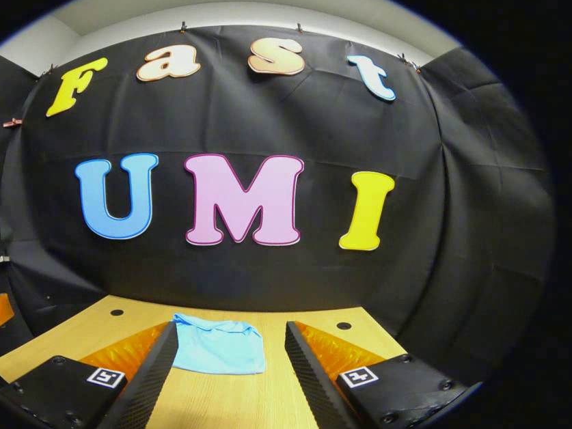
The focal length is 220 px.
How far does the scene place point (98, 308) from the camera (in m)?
0.526

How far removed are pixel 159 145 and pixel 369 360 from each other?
752 millimetres

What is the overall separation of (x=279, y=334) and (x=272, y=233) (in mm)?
376

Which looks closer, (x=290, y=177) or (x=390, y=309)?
(x=290, y=177)

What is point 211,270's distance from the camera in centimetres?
67.8

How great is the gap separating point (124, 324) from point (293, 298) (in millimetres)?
621

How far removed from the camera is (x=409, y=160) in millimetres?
740

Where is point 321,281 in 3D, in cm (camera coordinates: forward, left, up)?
(75.6, -13.8, -26.7)

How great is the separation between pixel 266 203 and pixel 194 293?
45.7 centimetres

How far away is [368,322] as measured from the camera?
0.691 metres

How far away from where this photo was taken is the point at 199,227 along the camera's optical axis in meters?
0.632

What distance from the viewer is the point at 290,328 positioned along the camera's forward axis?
131mm

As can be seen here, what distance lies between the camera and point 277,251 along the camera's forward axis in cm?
70.2

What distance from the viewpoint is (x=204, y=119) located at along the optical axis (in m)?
0.615

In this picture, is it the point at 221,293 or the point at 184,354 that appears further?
the point at 221,293

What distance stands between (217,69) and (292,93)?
29.0 centimetres

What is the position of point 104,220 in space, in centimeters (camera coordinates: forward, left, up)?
(54.2, 59.0, -1.3)

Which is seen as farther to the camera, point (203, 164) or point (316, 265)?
point (316, 265)

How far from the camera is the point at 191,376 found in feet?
1.152

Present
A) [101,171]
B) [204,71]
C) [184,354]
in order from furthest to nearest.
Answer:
[204,71], [101,171], [184,354]

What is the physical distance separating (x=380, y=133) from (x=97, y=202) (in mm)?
1035

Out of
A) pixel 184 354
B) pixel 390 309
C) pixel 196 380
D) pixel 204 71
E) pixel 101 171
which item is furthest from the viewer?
pixel 390 309

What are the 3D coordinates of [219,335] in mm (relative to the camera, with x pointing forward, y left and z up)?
(566, 188, -430)
